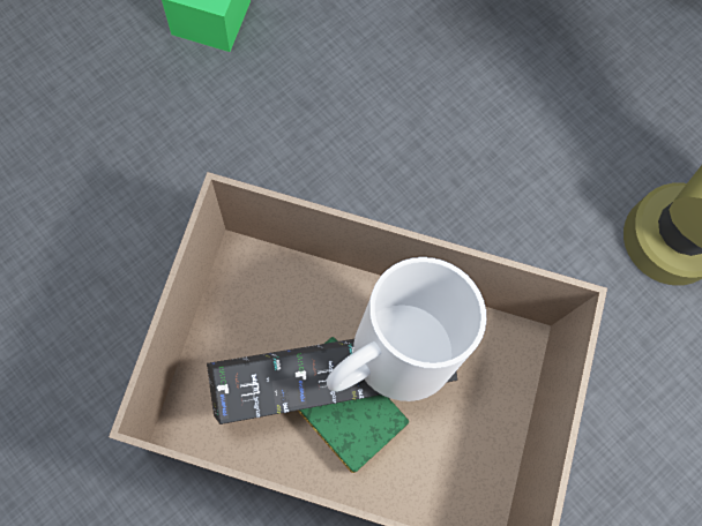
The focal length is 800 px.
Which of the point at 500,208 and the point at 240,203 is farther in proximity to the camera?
the point at 500,208

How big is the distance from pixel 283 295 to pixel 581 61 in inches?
14.23

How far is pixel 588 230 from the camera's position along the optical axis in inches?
28.38

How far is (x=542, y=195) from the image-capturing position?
2.387ft

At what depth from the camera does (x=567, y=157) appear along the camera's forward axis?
0.740 metres

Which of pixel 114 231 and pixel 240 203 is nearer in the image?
pixel 240 203

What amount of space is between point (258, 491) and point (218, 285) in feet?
0.570

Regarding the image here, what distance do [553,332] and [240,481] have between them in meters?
0.284

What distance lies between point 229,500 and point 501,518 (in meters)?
0.217

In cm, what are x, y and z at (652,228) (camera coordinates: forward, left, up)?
(68.7, -25.3, 2.9)

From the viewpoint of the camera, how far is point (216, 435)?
0.649 metres

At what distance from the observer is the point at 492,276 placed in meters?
0.613

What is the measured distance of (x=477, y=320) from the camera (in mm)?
552

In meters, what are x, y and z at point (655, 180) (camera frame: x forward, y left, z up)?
(0.738, -0.274, 0.075)

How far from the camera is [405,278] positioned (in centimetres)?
57.8

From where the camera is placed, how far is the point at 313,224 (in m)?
0.617
